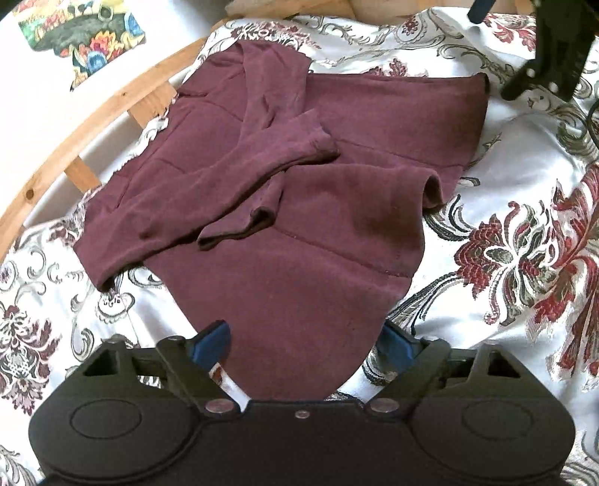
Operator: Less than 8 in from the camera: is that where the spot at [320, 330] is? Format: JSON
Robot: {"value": true}
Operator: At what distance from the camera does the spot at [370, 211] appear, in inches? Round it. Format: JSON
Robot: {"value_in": 7}
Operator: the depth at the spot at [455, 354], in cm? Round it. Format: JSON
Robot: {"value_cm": 9}
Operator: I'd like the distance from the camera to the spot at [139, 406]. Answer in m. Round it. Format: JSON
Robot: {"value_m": 0.05}
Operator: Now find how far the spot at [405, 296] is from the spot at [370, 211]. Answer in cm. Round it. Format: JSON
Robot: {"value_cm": 6}
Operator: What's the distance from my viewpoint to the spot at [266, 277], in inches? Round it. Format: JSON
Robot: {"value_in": 8}
